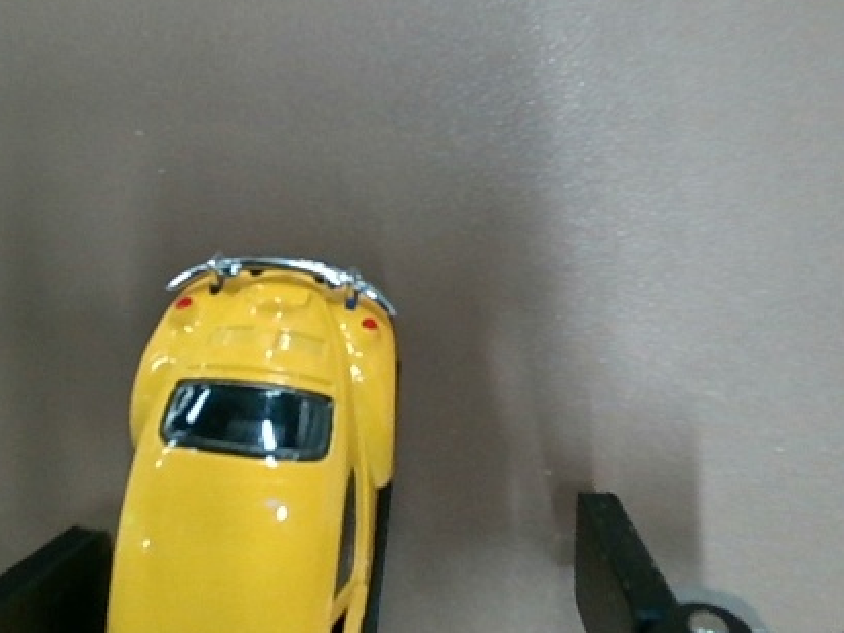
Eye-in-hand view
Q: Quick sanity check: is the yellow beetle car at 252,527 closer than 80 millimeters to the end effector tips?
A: Yes
